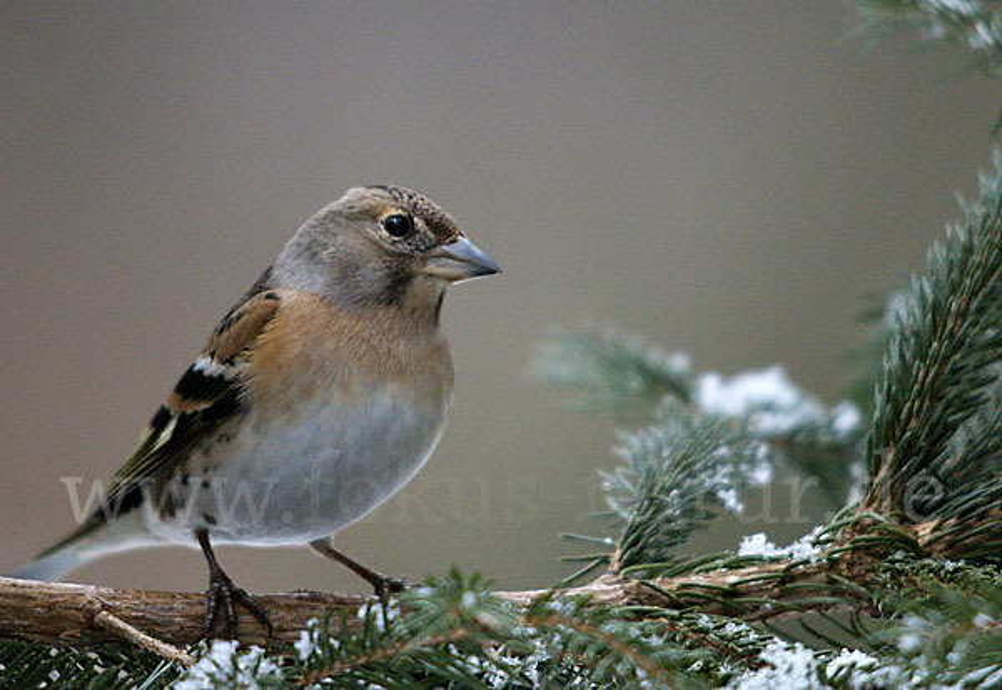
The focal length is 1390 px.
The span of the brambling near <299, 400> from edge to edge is 2in.
